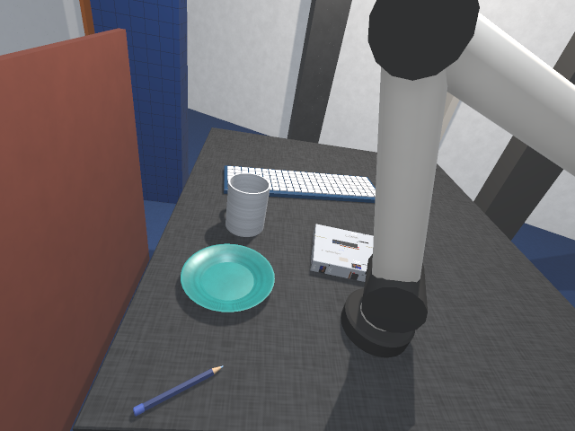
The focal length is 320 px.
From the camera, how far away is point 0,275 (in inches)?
22.65

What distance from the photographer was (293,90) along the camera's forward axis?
272.6 cm

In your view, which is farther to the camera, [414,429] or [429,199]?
[414,429]

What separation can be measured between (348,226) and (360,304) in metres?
0.271

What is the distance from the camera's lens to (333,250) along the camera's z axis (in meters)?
0.636

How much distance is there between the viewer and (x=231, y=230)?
666 millimetres

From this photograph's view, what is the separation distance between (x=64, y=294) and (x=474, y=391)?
898 millimetres

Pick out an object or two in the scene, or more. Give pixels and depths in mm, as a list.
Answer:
- pencil (174, 391): 389 mm
- keyboard (310, 184): 867 mm
- mug (246, 205): 620 mm
- box (340, 252): 633 mm

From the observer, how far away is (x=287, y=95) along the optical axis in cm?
277.2

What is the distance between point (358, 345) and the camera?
487mm

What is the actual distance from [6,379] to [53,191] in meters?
0.384

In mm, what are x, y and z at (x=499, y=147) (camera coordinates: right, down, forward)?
(1525, -489, 2289)

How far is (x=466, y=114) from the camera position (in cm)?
227.8

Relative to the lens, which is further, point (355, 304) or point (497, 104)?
point (355, 304)

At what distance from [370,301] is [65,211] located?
0.728 m

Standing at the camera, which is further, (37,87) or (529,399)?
(37,87)

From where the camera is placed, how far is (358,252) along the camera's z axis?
643mm

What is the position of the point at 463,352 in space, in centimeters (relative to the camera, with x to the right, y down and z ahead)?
(28.7, 22.4, 52.0)
